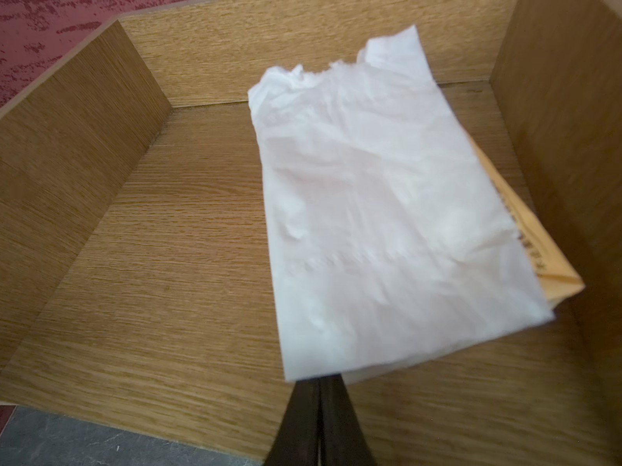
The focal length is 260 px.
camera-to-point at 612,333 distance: 4 inches
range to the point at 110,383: 6 inches
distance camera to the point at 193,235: 7 inches
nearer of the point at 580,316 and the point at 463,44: the point at 580,316
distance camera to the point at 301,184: 4 inches
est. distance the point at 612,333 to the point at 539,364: 1 inch
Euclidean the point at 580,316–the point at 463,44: 8 inches
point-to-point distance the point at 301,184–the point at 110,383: 6 inches
